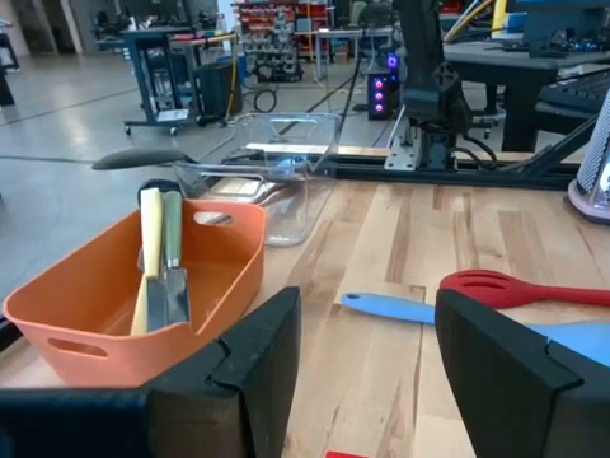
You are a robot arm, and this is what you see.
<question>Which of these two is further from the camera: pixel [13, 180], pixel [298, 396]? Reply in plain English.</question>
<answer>Pixel [13, 180], it's more distant.</answer>
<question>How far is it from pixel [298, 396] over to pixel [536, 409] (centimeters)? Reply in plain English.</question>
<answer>About 27.1 cm, straight-line.</answer>
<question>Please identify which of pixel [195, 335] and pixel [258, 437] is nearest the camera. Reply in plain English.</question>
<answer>I'd say pixel [258, 437].</answer>
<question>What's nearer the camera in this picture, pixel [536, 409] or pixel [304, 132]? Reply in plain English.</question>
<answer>Pixel [536, 409] is closer.</answer>
